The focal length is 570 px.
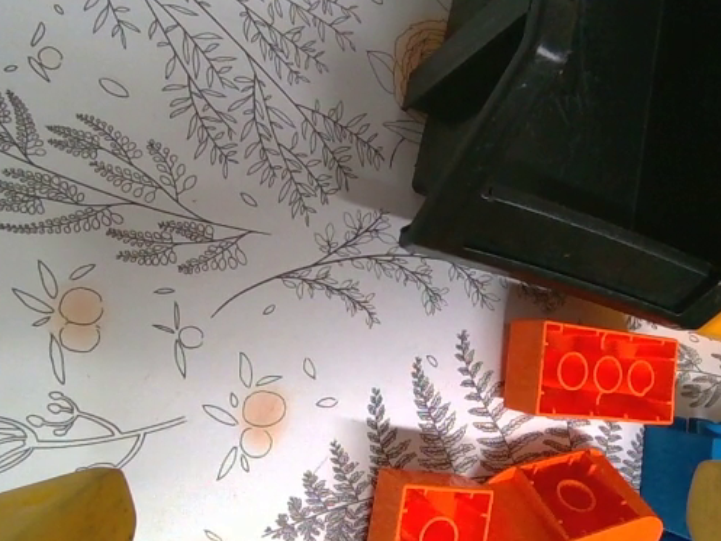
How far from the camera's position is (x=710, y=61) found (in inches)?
8.26

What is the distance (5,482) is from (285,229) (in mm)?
99

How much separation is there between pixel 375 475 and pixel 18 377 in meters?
0.105

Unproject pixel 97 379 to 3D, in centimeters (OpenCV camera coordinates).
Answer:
(-7.1, 3.0, 15.7)

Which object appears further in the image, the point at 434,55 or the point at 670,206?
the point at 670,206

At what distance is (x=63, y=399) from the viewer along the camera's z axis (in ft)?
0.504

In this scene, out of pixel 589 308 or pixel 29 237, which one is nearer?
pixel 29 237

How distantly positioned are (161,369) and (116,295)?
0.024m

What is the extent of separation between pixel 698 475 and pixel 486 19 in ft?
0.380

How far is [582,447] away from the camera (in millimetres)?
211

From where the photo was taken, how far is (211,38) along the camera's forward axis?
0.572 ft

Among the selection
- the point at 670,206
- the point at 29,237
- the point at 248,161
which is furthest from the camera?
the point at 670,206

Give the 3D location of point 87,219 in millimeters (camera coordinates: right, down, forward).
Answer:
(-74, -14, 159)

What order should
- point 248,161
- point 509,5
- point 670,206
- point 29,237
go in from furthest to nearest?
1. point 670,206
2. point 248,161
3. point 29,237
4. point 509,5

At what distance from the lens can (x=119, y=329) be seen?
15.9cm

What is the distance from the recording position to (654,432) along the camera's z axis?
218mm

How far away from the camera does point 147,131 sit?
6.54 inches

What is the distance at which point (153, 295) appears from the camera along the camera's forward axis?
16.3cm

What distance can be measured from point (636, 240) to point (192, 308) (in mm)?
136

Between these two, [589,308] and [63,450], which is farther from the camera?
[589,308]

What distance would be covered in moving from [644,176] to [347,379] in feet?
0.488

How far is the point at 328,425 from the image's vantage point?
0.178m

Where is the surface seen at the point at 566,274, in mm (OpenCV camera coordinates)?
(66, 1, 176)
